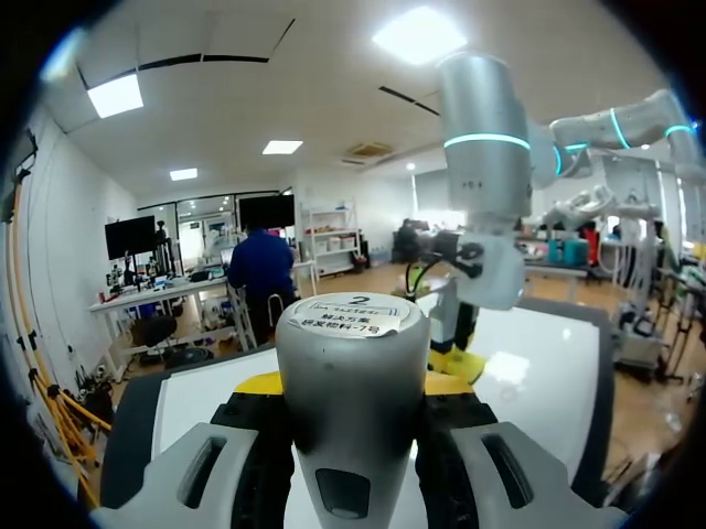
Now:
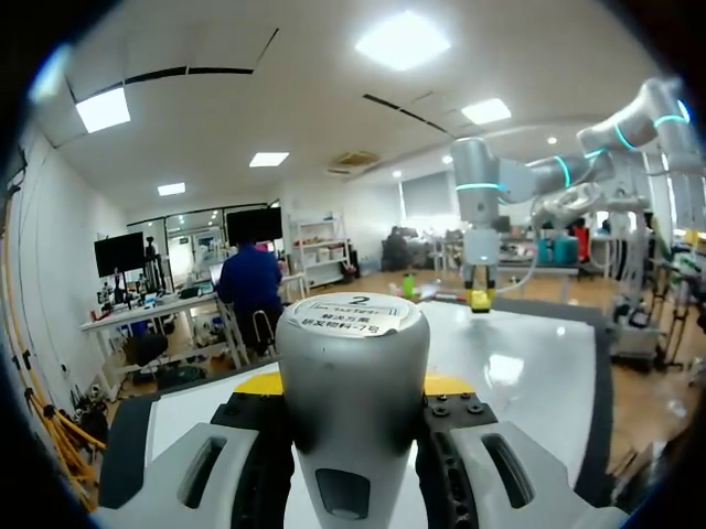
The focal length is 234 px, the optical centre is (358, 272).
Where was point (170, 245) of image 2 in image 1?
[181, 229]
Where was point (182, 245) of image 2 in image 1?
[193, 229]
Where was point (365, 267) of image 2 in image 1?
[376, 258]
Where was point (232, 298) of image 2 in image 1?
[242, 282]
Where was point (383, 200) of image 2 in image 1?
[396, 191]
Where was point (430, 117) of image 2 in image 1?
[445, 112]
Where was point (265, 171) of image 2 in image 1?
[278, 159]
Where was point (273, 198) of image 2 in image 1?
[285, 186]
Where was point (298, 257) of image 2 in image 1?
[309, 245]
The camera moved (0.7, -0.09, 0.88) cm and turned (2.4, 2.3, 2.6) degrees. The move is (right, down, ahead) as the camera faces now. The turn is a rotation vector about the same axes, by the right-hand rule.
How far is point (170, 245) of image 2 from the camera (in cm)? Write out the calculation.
Match in image 1: (181, 229)
Lens distortion: too large to triangulate
Estimated depth ≈ 428.5 cm
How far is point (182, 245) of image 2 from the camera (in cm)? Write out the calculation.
Match in image 1: (193, 229)
Lens distortion: too large to triangulate
Estimated depth ≈ 447.2 cm
